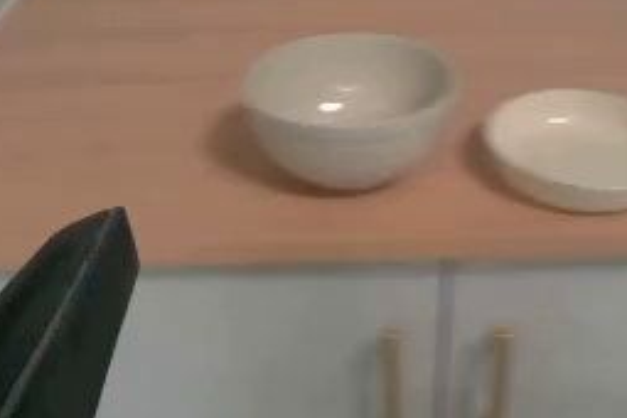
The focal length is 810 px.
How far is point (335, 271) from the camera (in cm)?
51.4
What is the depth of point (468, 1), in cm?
83.3
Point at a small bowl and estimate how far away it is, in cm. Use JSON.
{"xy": [352, 94], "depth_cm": 57.5}
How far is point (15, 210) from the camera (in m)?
0.51
